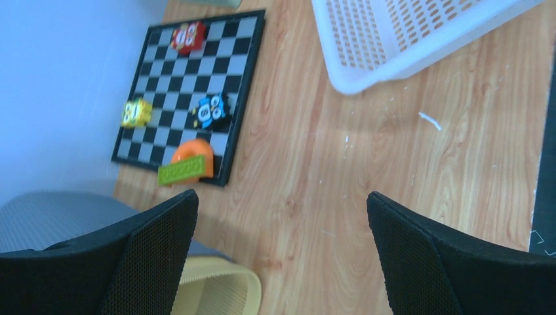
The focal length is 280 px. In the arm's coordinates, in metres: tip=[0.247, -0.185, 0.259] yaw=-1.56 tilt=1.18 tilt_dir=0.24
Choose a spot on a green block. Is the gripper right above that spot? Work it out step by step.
Green block: at (186, 170)
Spot straight below the gripper: (376, 218)
Error right in the image: about -0.284 m
Error up in the image: about 0.074 m
Image right, in the arm's axes = (cos(yaw), sin(yaw)) = (cos(-1.56), sin(-1.56)) = (0.011, -1.000)
Image up, in the arm's axes = (-sin(yaw), cos(yaw)) = (1.000, 0.011)
Move = error right * image right + error up * image up = -0.284 * (0.011, -1.000) + 0.074 * (1.000, 0.011) = (0.071, 0.285) m
New position = tip + move = (0.247, -0.185) + (0.071, 0.285) = (0.318, 0.100) m
Length of the move = sqrt(0.071^2 + 0.285^2) = 0.294 m
Lined up (within 0.02 m)? 0.294 >= 0.02, so no
